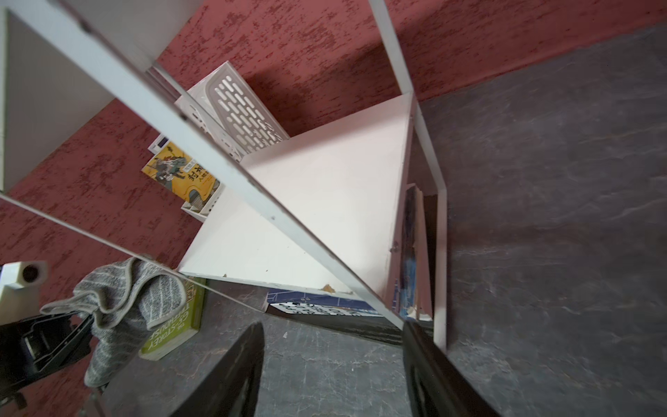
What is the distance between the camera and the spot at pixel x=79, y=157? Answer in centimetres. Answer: Around 59.8cm.
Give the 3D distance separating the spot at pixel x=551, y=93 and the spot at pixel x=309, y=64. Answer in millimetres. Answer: Around 460mm.
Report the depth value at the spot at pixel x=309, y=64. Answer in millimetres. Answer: Around 555mm.
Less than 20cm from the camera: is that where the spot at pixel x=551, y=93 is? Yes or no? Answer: No.
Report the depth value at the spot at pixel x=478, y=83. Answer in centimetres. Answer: Around 44.7cm.
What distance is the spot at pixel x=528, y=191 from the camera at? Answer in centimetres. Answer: Around 29.3cm.
